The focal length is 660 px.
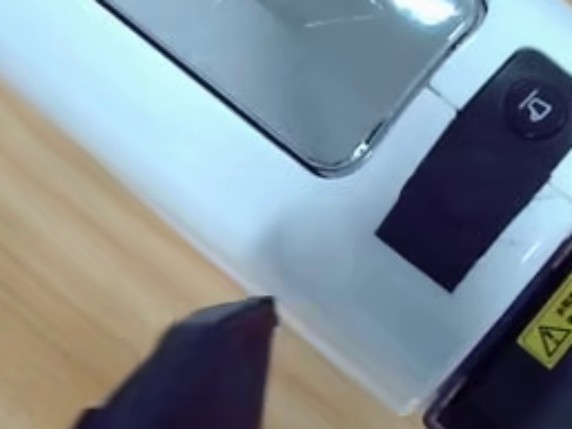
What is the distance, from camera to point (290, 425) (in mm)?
334

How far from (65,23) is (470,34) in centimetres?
8.4

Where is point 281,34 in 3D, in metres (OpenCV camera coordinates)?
(0.000, -0.034, 0.140)

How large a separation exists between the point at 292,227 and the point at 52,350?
263 millimetres

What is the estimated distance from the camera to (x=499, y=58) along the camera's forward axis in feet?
0.425

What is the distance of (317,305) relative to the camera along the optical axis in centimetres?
14.5

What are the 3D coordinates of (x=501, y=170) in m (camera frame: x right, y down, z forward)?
(0.040, -0.009, 0.124)

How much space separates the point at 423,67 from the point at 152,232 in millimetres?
259

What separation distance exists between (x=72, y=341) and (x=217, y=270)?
81mm

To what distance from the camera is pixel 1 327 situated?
0.374 meters

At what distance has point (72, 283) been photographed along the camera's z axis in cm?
37.2

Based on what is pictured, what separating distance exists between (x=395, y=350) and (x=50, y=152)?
0.296 m

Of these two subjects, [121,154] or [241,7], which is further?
[121,154]

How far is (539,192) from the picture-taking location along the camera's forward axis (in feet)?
0.399

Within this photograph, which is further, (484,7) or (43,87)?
(43,87)

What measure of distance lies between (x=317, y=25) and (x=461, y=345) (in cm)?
6.9

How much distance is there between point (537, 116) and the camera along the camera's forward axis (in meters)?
0.125

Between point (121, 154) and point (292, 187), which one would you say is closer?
point (292, 187)

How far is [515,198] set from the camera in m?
0.123

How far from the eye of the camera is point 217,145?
5.79 inches

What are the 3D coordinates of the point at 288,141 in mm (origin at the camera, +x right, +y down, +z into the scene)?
(1, -14, 138)
